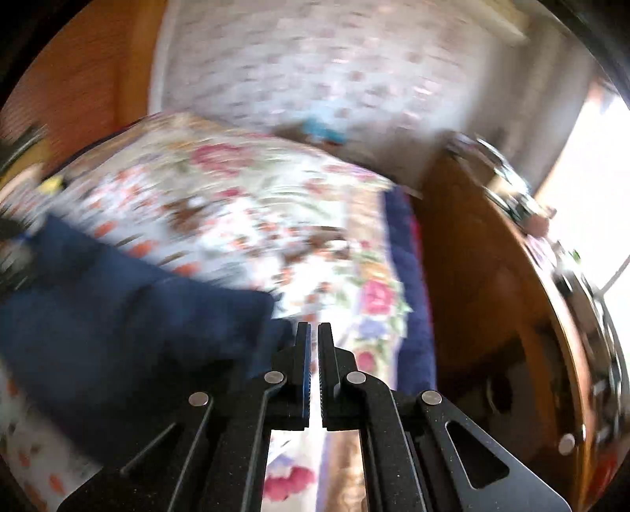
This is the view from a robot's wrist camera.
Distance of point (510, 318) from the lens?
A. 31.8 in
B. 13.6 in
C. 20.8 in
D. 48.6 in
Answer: A. 31.8 in
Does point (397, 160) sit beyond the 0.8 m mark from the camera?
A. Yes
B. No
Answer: A. Yes
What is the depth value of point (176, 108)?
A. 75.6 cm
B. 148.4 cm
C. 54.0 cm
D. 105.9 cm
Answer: B. 148.4 cm
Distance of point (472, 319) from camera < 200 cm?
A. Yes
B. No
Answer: A. Yes
